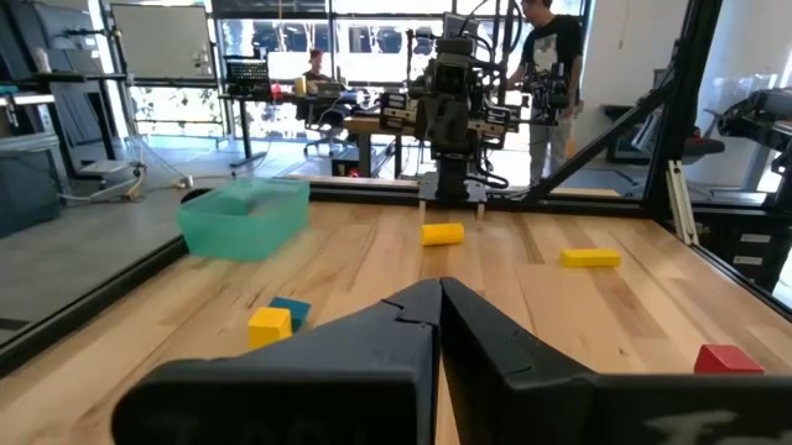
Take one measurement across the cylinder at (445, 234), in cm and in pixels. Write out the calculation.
Real span ≈ 6.2 cm
Endpoints: (422, 234), (463, 234)
Apparent span = 463 - 422 = 41 px
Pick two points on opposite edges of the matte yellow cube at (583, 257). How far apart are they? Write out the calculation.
Real span ≈ 7.8 cm
Endpoints: (561, 257), (620, 257)
Apparent span = 620 - 561 = 59 px
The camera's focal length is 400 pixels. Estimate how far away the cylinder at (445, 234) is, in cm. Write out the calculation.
Depth = focal length · real span / apparent span = 400 · 6.2 / 41 = 60.5 cm
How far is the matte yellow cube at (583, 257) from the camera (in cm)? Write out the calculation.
Depth = focal length · real span / apparent span = 400 · 7.8 / 59 = 52.9 cm
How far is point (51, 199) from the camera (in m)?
3.127
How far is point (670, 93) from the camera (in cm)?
64.3
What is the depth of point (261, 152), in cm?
442.3
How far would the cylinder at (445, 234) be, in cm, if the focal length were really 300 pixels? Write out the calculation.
Depth = focal length · real span / apparent span = 300 · 6.2 / 41 = 45.4 cm
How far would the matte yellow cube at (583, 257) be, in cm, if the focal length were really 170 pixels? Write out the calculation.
Depth = focal length · real span / apparent span = 170 · 7.8 / 59 = 22.5 cm
